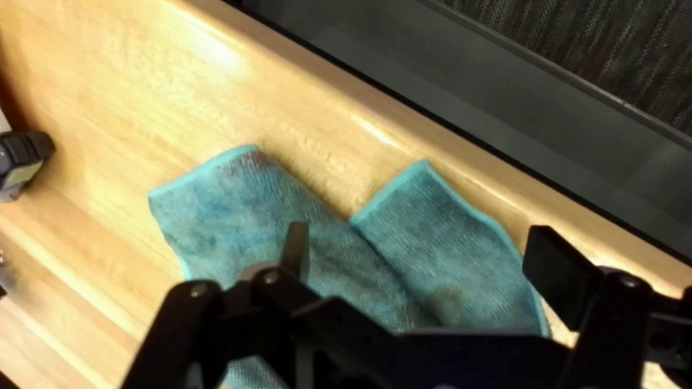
<question>Roughly how far is the towel @ (454,254) from the surface at (512,350) in the actual scene (millimeters)? Just the number.</question>
<answer>95</answer>
<question>the depth at the surface at (184,198) (millimeters)? Just the number.</question>
<answer>223</answer>
<question>Please compute the straight-line distance between the surface at (530,304) and the surface at (412,98). In millimeters, please. Just the number.</question>
<answer>1032</answer>
<question>Q: distance between the surface at (574,102) and the surface at (520,30) (millimeters)? Just the number.</question>
<answer>221</answer>
<question>What is the distance between the surface at (184,198) and the surface at (108,321), measured point to point (millimeters)? Just the number.</question>
<answer>216</answer>
